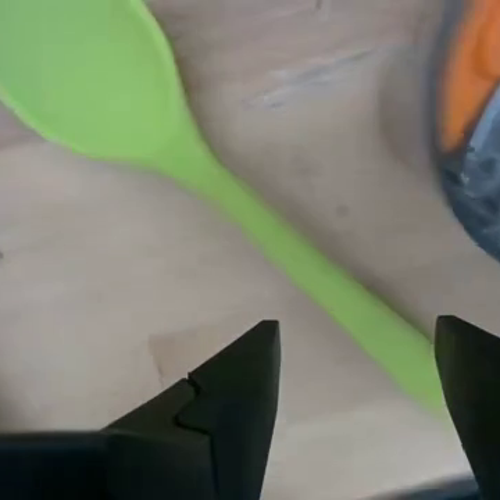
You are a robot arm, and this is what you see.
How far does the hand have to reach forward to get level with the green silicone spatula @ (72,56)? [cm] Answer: 4.1
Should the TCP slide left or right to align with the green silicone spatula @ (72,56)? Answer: left
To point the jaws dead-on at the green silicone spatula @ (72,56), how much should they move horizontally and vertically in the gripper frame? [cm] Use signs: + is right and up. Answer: (-7.8, 6.5)
